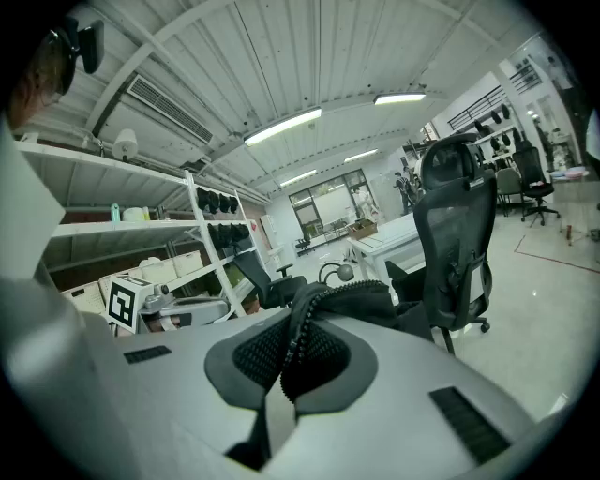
The range from the camera to point (x=216, y=143) is 2.0 m.
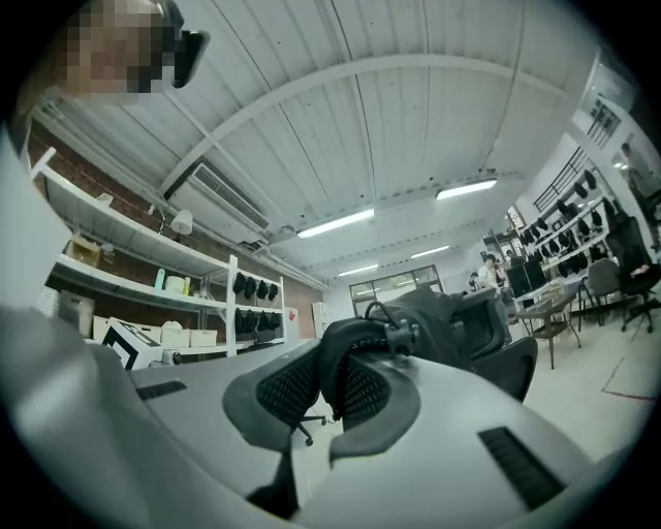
The range from the camera to point (x=300, y=241) is 3.3 m.
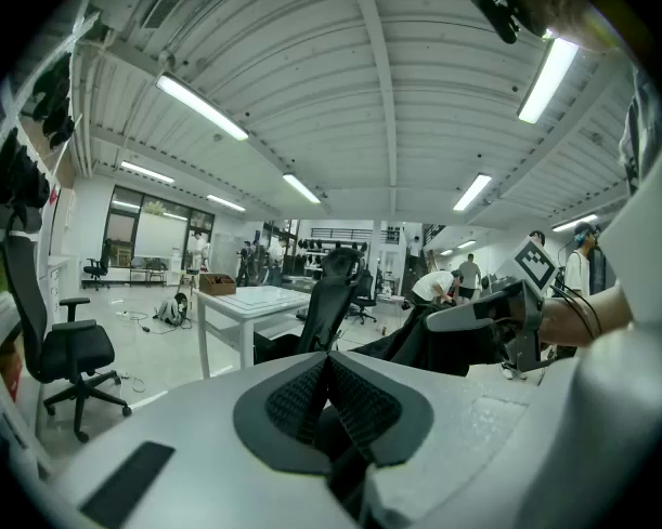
The range from the camera to point (x=280, y=144) is 2.3 m.
